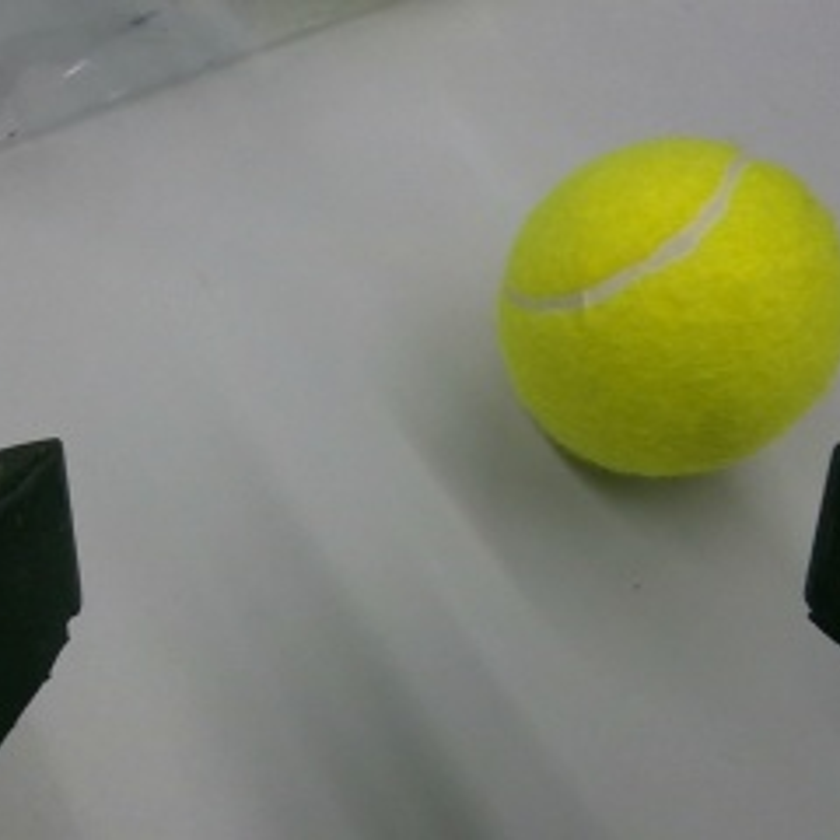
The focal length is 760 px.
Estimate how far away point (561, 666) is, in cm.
15.4
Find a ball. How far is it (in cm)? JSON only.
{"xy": [677, 306], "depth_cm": 12.4}
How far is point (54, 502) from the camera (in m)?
0.076
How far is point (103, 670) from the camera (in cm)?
15.5
